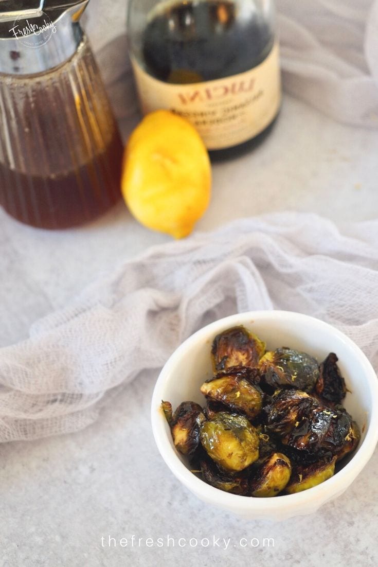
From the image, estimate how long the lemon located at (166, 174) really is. Around 79 millimetres.
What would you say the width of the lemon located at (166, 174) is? Around 55 millimetres.
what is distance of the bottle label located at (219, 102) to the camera Around 668 millimetres.
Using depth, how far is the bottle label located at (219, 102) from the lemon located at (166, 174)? Around 73 millimetres.
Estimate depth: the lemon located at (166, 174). Around 629 millimetres.
